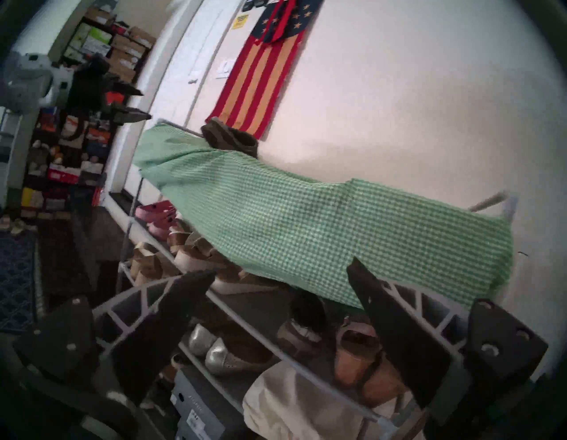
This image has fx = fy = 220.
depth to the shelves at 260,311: 45.6 centimeters.
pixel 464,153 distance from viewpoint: 46.7 centimeters.
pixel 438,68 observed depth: 50.9 centimeters.
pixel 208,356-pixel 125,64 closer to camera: Pixel 208,356.
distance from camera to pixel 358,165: 60.9 centimeters.
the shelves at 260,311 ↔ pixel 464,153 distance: 61.8 centimeters.
